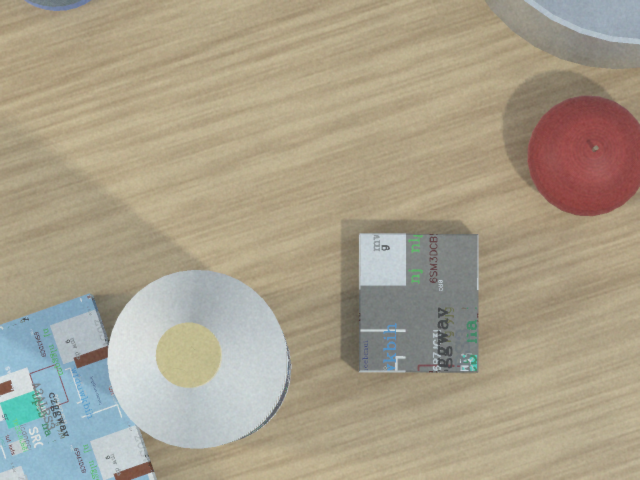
- Camera distance of the spot at pixel column 45, row 390?
- 1.40 m
- Is the gap between the camera and the box seen at column 418, row 303 smaller than 2 m? (Y/N)
- Y
- camera to the spot at pixel column 449, row 445 distance pls
- 1.42 m
- Tell me if the spot at pixel column 411, row 348 is farther away than the bottle seen at column 198, row 360. (Y/N)
- Y
- Tell me how far into the scene the spot at pixel column 393, row 251 sits, measured from the camera.
- 1.40 m
- Tell me if the spot at pixel column 602, row 104 is nearer to the camera than 1.1 m. (Y/N)
- N
- Could you estimate how far the spot at pixel column 438, row 3 is from the camera?
- 1.44 m
- The spot at pixel column 458, row 273: more than 3.1 m from the lens or not? (Y/N)
- N
